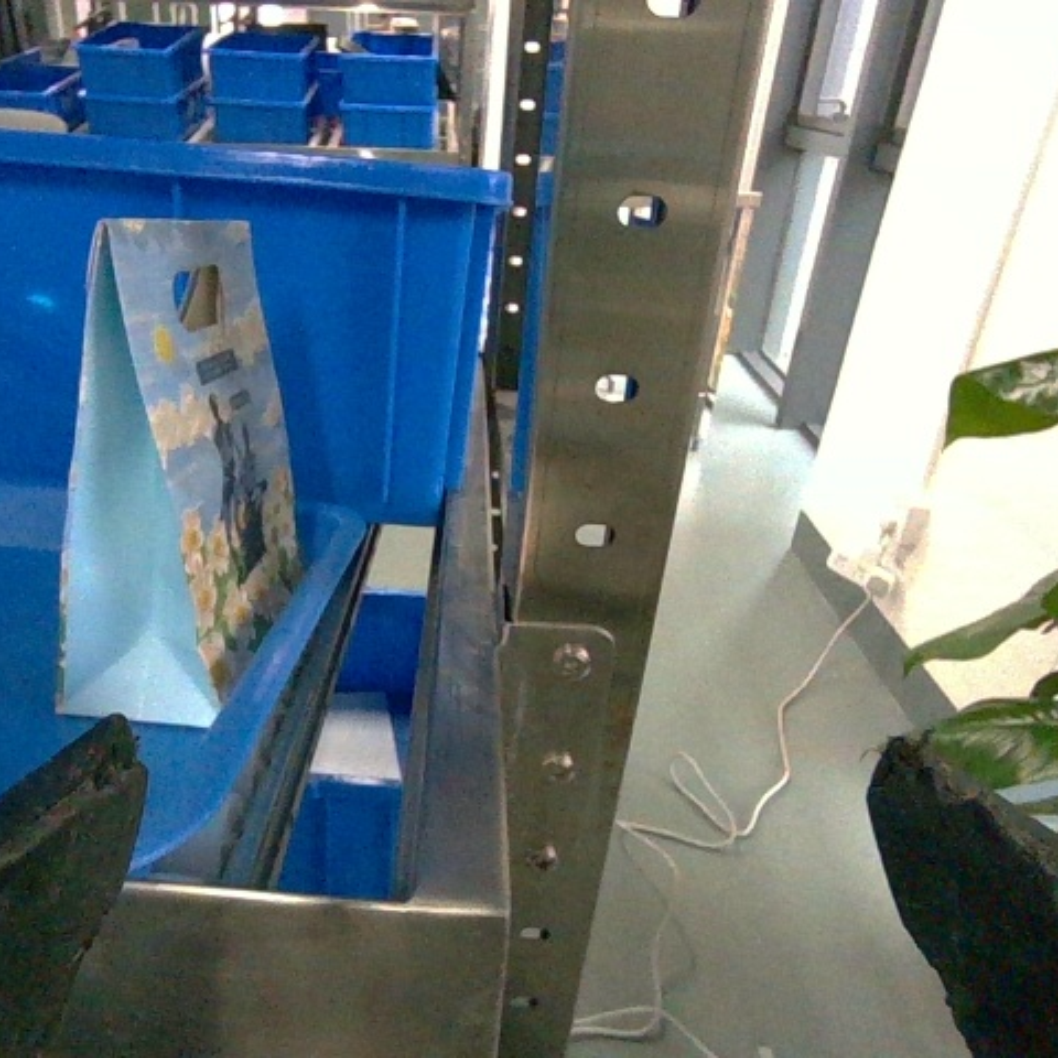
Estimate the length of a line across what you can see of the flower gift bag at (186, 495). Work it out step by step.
True size ~ 16.8 cm
Endpoints: (169, 721), (208, 224)
Size in pixels = sqrt((208 - 169)**2 + (721 - 224)**2) = 499 px
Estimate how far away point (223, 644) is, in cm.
28.9
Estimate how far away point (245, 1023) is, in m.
0.200
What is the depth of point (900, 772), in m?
0.095
